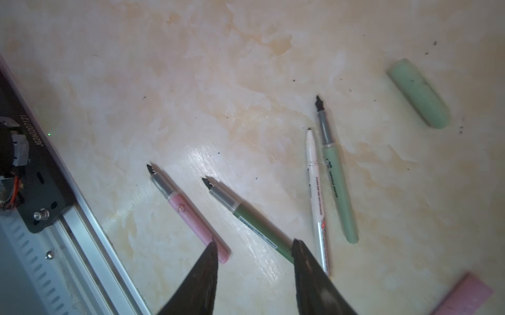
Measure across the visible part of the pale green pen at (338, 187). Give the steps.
Physical size ≈ 12.4 cm
Opposite edges: (316, 95), (352, 243)
Apparent size = sqrt((352 - 316)^2 + (243 - 95)^2) = 152 px
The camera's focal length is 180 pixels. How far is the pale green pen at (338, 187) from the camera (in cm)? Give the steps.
Depth = focal length * physical size / apparent size = 180 * 12.4 / 152 = 14.7 cm
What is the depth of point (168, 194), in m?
0.18
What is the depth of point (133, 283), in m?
0.20
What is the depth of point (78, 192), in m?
0.21
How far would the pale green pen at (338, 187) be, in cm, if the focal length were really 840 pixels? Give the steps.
Depth = focal length * physical size / apparent size = 840 * 12.4 / 152 = 68.5 cm
